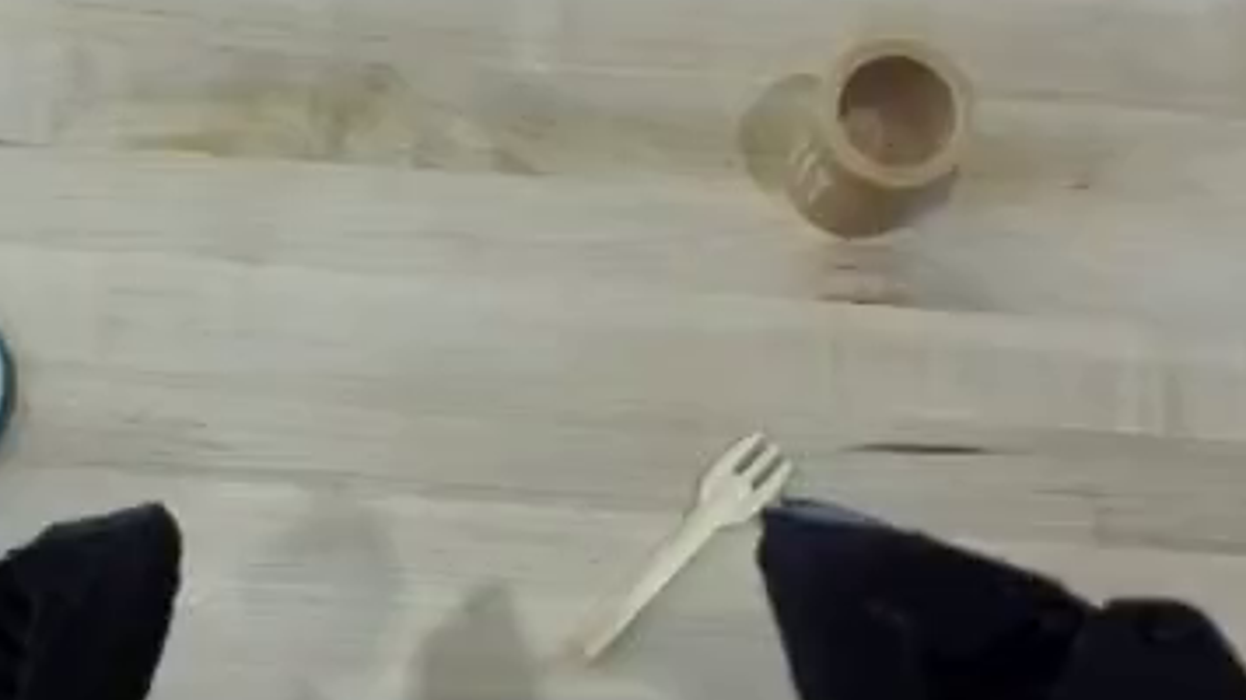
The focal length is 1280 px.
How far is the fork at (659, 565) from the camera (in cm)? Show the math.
True size ≈ 11.2 cm
Edges: (579, 646), (780, 446)
Size in pixels = √((780 − 579)² + (646 − 446)²) = 284 px
Distance = focal length × true size / size in pixels = 1280 × 11.2 / 284 = 50.5 cm
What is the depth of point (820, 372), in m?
0.52
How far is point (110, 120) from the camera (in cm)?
54.0
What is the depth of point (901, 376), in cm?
51.4
